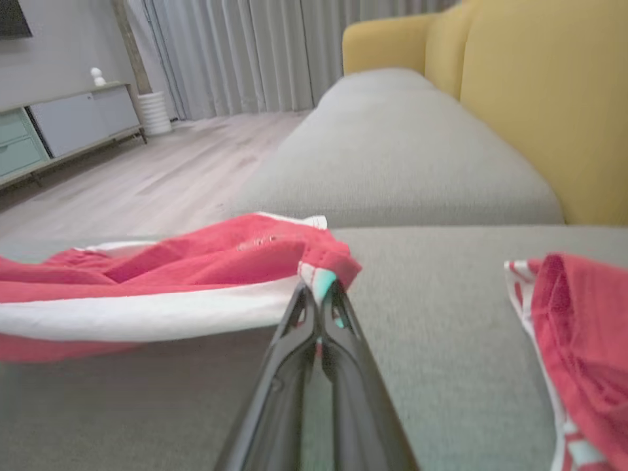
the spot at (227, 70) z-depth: 3.46 m
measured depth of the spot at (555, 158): 0.54 m
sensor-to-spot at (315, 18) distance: 3.10 m
